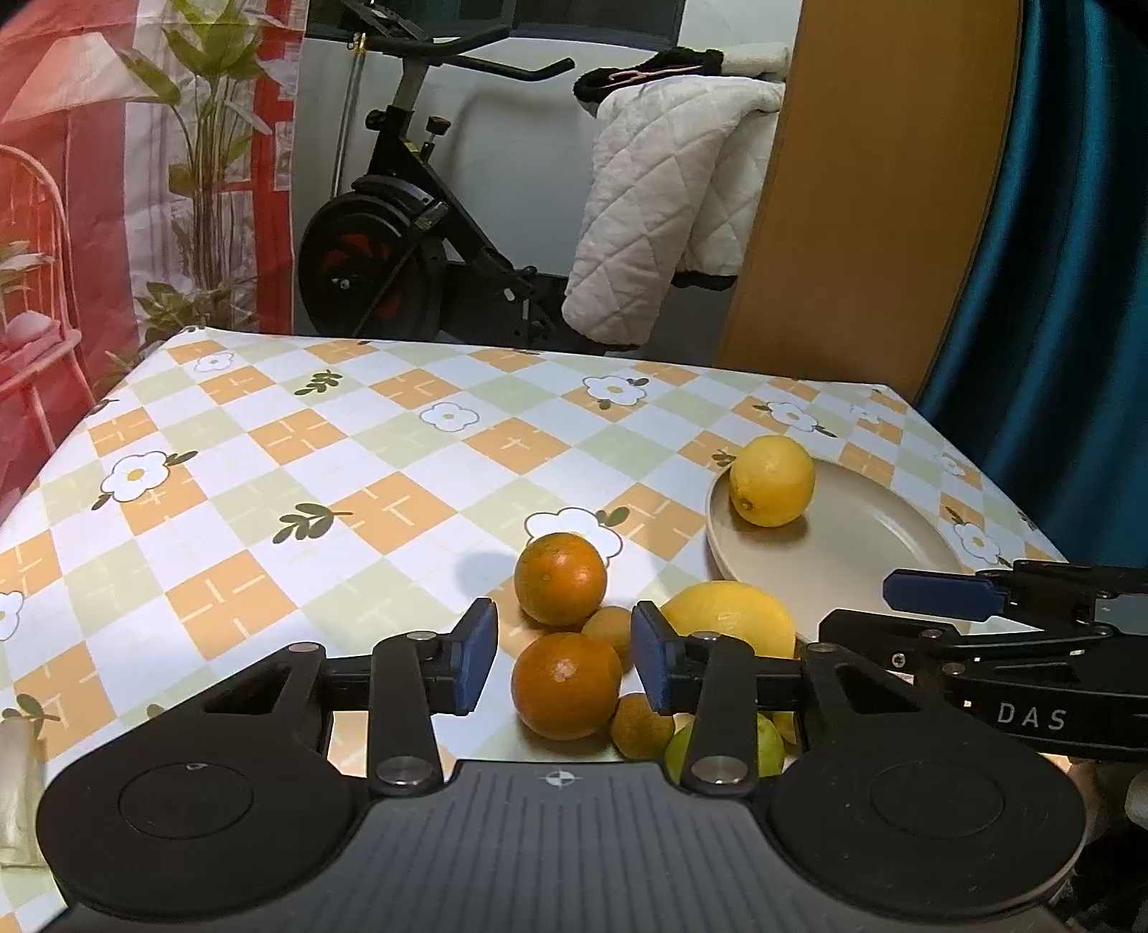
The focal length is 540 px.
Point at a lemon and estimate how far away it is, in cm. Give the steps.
Position in the image: (771, 474)
Edges: (772, 435), (772, 527)
Apparent size = 527 - 435 = 92 px
Actual size ≈ 5.6 cm
Distance from the camera = focal length × actual size / apparent size = 540 × 5.6 / 92 = 32.9 cm
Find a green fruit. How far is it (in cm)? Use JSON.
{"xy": [771, 749], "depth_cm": 16.6}
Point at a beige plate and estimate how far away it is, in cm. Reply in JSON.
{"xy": [831, 558], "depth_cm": 31.6}
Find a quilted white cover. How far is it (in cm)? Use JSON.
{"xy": [679, 147], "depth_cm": 68.4}
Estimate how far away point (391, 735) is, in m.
0.067
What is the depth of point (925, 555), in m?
0.315
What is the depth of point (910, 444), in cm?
49.1
